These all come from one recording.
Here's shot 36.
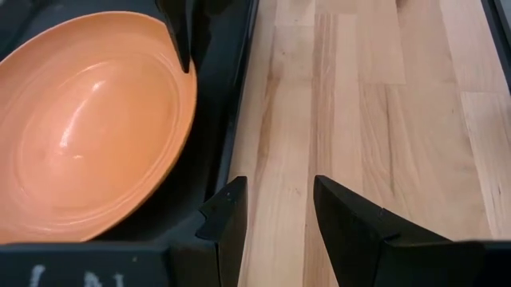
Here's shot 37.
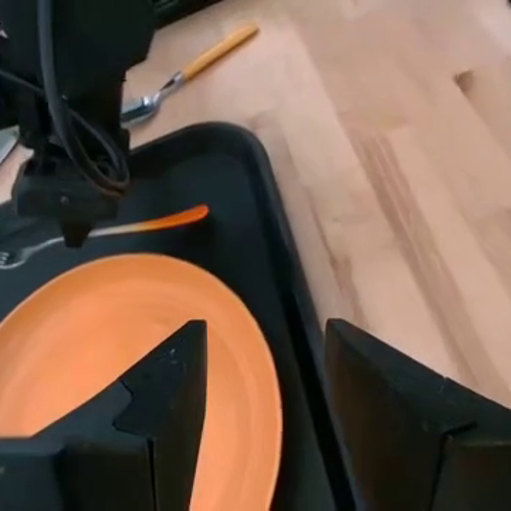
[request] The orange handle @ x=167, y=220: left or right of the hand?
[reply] left
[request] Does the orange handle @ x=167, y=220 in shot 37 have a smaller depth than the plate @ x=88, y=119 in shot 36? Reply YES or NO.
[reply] NO
